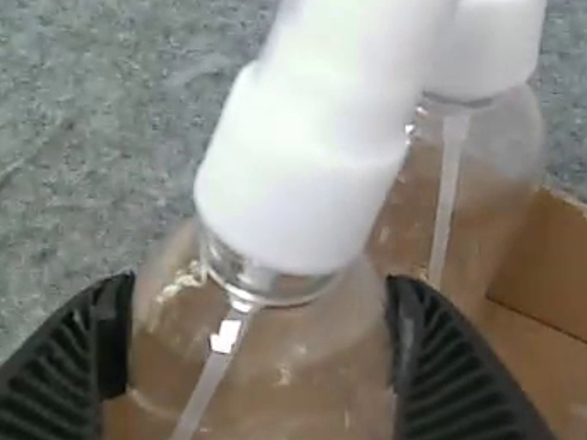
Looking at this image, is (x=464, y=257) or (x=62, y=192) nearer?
(x=464, y=257)

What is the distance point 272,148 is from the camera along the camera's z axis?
3.42 inches

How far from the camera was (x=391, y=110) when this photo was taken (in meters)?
0.084

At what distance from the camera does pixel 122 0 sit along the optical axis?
29.1 centimetres

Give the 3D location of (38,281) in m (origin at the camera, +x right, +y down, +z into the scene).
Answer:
(-0.072, 0.017, 0.220)

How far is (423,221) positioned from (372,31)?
8.0cm

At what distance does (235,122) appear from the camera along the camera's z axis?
9.0 cm

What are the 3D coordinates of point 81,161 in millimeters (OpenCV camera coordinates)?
(-68, -19, 245)

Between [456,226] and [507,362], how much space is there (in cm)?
7.4

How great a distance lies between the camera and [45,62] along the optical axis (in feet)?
0.882

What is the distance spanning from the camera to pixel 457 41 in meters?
0.117

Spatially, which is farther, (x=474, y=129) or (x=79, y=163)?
(x=79, y=163)

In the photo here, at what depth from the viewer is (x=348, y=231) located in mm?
93

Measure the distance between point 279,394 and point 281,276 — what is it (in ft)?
0.078

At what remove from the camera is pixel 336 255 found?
0.096m

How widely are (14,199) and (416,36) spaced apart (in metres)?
0.184

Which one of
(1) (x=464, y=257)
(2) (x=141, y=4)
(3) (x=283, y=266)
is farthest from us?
(2) (x=141, y=4)

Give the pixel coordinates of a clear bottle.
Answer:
(264, 435)
